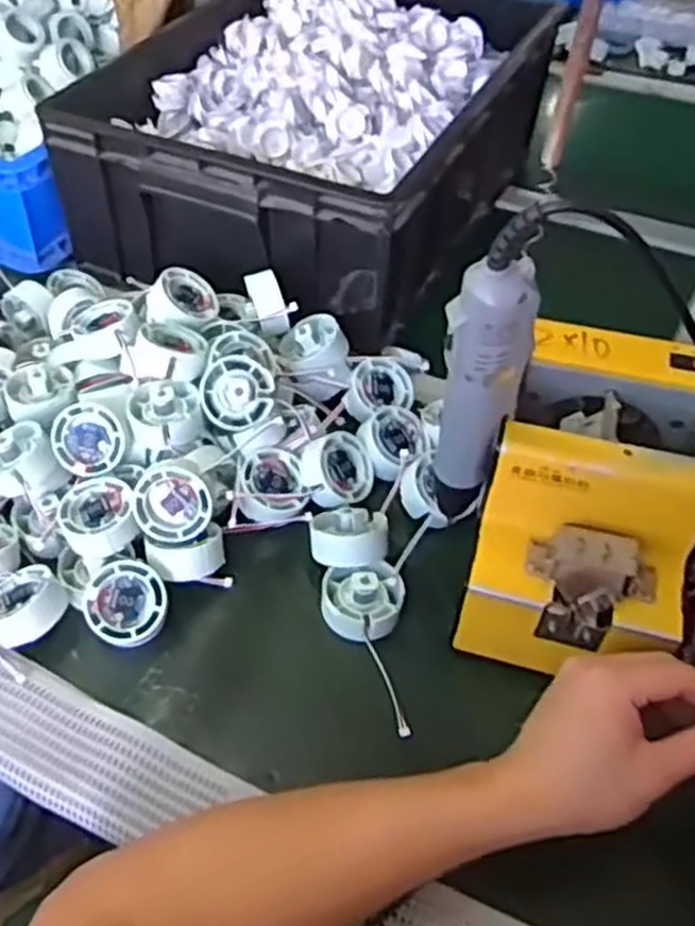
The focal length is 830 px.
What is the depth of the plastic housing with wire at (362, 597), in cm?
56.2
